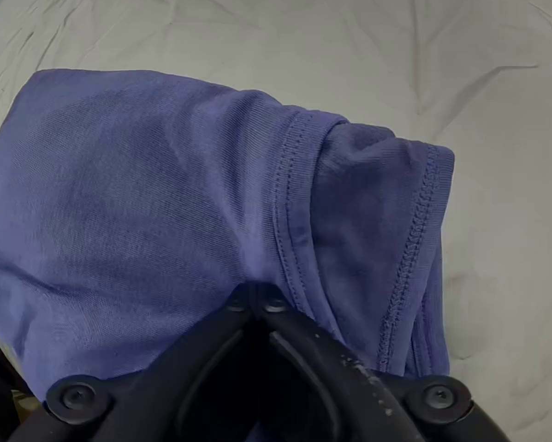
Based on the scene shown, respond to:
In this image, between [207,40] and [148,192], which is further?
[207,40]

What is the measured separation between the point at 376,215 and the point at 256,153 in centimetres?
5.1

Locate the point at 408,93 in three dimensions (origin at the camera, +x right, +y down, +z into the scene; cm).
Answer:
(6.6, -5.9, 10.7)

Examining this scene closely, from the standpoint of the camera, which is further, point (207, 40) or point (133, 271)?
point (207, 40)

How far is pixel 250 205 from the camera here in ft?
0.318

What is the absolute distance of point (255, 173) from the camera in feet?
0.314

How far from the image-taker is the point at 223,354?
7.3cm

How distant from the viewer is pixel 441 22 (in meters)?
0.106

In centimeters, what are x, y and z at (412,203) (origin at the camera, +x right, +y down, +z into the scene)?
(5.0, -0.5, 8.8)

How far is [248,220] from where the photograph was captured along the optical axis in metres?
0.097

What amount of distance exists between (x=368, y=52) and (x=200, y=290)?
139 mm

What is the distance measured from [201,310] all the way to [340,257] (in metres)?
0.059

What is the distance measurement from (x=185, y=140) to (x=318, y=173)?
5.5 cm

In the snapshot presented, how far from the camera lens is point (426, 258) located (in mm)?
88

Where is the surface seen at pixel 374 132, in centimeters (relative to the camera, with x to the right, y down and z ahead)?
(3.9, -3.3, 9.3)

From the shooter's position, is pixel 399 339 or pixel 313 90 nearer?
pixel 399 339

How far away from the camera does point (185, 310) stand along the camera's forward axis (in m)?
0.102

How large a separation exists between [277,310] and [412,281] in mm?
51

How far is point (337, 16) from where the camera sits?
0.114 metres

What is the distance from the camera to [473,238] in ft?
0.325
